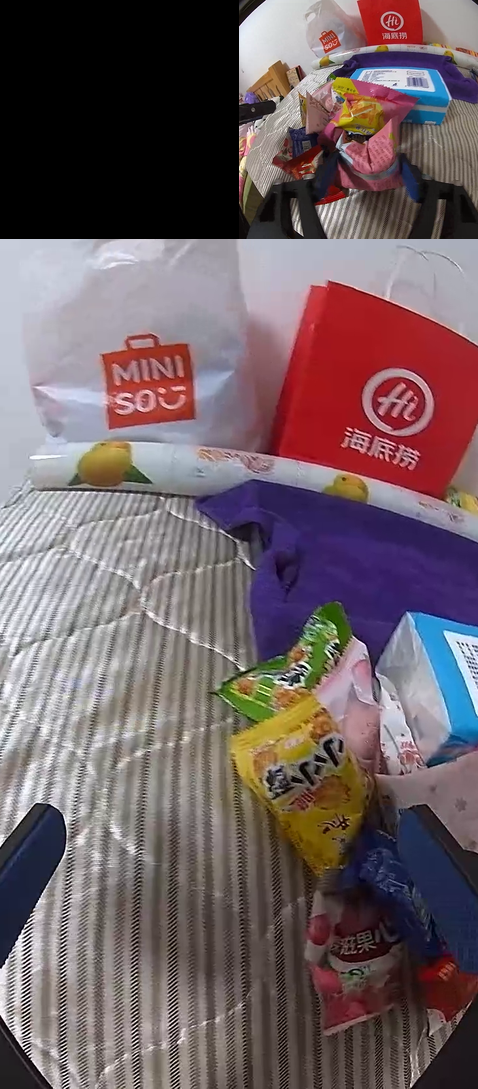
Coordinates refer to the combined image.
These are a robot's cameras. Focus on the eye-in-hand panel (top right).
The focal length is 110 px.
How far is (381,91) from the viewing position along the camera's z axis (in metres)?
0.13

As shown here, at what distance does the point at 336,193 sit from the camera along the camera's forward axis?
0.11 metres

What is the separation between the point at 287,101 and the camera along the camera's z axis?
35.1 cm

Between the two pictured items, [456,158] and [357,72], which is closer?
[456,158]

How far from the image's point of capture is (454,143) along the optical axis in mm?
118

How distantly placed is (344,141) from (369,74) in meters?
0.12

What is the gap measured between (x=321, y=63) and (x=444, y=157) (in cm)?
53.0

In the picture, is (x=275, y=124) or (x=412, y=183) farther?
(x=275, y=124)

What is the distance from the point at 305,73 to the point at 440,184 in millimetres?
936

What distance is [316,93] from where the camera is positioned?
0.681ft

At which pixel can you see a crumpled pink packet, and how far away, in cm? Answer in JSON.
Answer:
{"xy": [374, 154], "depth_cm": 8.6}

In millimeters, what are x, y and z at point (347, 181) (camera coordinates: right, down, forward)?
(-12, 64, 106)

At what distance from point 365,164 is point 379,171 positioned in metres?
0.01

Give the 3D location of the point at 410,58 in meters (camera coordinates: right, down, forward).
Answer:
(0.172, -0.211, 0.313)

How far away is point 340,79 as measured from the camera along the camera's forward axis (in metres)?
0.13

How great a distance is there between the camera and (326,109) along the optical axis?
0.21 meters

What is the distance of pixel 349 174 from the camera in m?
0.10

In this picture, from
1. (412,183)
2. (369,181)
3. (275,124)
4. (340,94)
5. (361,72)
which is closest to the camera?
(412,183)

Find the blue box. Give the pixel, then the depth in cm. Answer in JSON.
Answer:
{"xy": [402, 88], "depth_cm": 13.3}
